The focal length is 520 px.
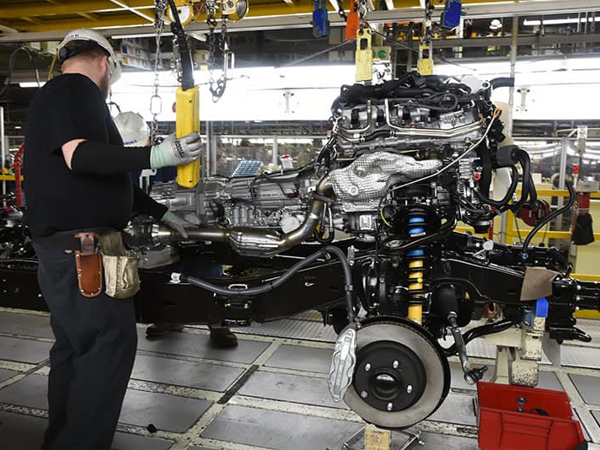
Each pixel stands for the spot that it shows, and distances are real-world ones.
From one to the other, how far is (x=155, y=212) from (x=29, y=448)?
52.8 inches

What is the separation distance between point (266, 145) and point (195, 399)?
5501 mm

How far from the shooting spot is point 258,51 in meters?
7.64

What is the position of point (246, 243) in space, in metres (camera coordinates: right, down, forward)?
(-0.29, 0.10, 2.77)

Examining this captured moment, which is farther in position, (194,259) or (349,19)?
(194,259)

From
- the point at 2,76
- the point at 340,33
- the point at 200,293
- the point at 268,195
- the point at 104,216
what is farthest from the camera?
the point at 2,76

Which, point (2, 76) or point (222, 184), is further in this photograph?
point (2, 76)

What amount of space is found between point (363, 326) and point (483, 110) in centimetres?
117

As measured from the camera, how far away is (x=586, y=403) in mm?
3153

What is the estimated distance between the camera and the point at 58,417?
7.96 feet

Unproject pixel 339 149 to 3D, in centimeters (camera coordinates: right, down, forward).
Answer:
(19, -37, 256)

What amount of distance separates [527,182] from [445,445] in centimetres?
141

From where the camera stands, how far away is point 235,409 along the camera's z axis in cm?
305

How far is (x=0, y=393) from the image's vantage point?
10.6 ft

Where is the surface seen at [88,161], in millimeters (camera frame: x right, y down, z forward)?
(-793, -239, 1936)

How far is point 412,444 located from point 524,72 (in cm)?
587

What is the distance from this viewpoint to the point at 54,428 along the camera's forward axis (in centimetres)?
241

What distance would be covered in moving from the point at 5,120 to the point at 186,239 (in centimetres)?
1301

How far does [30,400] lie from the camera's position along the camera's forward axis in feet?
10.3

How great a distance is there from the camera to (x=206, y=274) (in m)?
3.92

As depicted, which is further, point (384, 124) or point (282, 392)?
point (282, 392)

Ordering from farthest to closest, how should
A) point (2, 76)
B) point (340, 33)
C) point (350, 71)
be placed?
1. point (2, 76)
2. point (350, 71)
3. point (340, 33)

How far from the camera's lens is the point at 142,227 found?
9.31 ft
